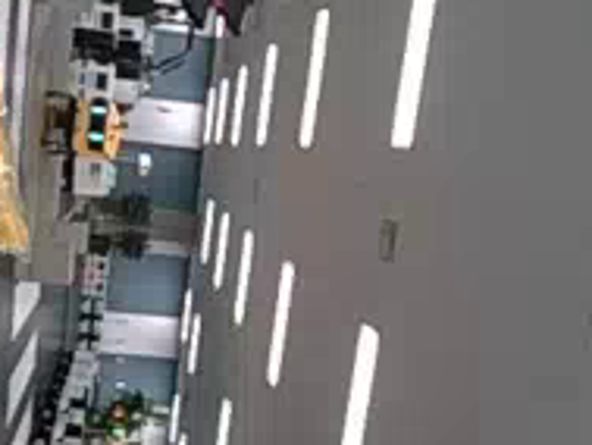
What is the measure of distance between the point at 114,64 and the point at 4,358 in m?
4.411

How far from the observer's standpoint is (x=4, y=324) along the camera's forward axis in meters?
5.792

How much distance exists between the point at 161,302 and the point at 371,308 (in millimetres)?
8924

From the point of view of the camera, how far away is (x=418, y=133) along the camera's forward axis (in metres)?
4.165

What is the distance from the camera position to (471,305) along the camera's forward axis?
3333 millimetres

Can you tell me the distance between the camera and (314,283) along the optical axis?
5838 mm

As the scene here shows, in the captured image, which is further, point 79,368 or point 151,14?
point 79,368

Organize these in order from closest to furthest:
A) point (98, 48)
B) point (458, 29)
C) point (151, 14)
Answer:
1. point (458, 29)
2. point (98, 48)
3. point (151, 14)

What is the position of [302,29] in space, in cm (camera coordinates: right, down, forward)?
(3.1, -197.0, 722.1)

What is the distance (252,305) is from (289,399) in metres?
2.101

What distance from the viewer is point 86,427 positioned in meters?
9.701

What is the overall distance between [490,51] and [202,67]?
9.948m

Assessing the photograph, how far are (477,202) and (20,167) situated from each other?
4.035 metres

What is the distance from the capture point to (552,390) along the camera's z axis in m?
2.670

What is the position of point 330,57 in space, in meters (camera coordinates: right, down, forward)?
(0.272, -1.431, 6.178)

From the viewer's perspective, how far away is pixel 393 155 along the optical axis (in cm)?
451.4

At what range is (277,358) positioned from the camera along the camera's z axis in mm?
6695

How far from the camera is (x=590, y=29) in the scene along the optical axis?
2.778 metres

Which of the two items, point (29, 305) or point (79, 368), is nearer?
point (29, 305)

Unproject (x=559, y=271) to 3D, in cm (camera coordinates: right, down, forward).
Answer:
(98.2, 19.2, 274.8)

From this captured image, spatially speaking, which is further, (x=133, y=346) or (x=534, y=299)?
(x=133, y=346)

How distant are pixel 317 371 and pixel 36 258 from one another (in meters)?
2.950

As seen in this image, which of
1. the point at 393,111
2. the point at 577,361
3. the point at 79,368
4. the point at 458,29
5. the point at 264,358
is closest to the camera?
the point at 577,361
